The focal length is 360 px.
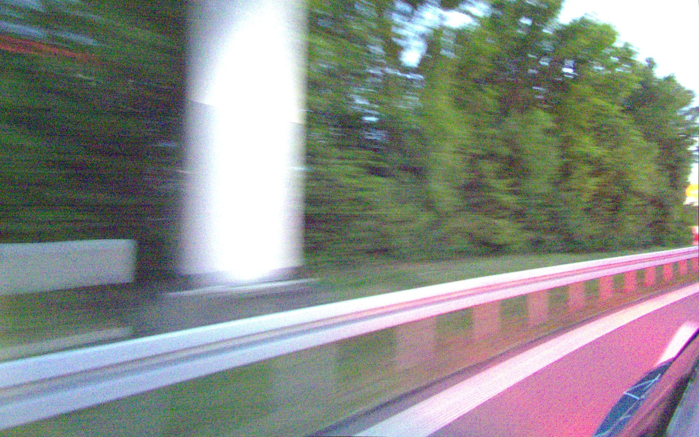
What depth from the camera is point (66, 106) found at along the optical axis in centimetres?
445

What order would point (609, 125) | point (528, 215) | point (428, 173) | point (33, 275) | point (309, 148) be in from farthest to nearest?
point (609, 125) → point (528, 215) → point (428, 173) → point (309, 148) → point (33, 275)

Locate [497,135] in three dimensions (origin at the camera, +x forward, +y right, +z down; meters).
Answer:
(12.91, 5.45, -2.71)

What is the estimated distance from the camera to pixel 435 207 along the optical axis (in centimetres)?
1029

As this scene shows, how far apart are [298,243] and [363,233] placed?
145cm

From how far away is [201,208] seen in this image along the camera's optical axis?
13.4ft

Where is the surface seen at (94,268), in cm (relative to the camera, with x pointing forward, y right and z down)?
(522, -362, 75)

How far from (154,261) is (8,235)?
2.02 m

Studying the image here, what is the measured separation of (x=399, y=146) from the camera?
10.1 m

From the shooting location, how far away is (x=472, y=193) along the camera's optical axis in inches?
476

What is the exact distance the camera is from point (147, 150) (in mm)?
4903

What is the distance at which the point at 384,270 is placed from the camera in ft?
27.3

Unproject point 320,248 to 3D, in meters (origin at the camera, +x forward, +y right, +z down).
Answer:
(7.89, -0.52, 0.71)

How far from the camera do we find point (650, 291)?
728cm

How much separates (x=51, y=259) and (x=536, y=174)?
14.1 metres

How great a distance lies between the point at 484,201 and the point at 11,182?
11483 mm

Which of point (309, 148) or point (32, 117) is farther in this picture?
point (309, 148)

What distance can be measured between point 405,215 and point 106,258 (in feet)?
21.5

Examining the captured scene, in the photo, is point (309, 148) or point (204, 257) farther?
point (309, 148)

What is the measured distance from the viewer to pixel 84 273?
5153 millimetres

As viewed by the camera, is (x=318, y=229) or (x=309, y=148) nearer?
(x=318, y=229)

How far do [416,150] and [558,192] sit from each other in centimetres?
909

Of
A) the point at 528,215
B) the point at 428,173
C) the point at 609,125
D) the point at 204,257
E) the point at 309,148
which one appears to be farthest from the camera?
the point at 609,125
